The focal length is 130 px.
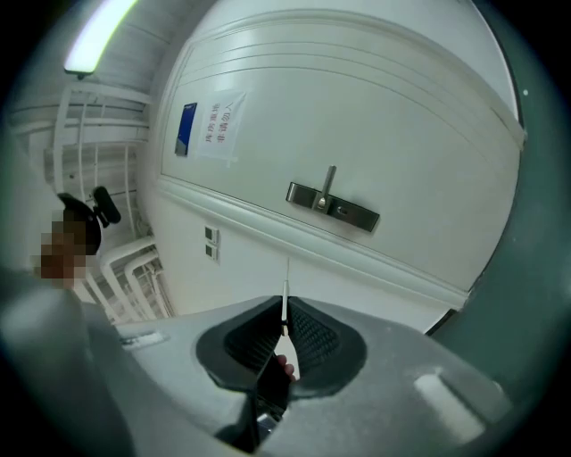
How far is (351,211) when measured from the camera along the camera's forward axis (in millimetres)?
415

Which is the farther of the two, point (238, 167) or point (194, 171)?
point (194, 171)

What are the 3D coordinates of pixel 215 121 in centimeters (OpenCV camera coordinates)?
(-29.7, -44.4, 44.6)

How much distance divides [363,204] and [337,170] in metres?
0.139

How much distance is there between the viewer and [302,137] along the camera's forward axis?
39.1 cm

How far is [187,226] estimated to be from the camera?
2.203ft

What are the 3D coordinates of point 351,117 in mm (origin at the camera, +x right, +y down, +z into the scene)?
(203, -340, 326)

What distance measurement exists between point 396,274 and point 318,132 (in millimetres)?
578

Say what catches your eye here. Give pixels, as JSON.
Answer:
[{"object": "key", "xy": [284, 295]}]

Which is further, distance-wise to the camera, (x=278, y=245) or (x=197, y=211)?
(x=197, y=211)

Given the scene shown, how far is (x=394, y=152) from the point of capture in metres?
0.322

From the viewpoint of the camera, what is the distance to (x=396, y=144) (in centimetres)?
31.2

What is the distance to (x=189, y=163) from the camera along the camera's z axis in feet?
1.797

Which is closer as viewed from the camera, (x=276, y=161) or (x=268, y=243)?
(x=276, y=161)

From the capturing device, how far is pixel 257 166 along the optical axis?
46.5 centimetres

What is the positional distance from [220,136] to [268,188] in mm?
309

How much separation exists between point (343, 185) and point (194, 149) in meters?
0.671

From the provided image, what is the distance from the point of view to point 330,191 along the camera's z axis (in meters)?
0.423
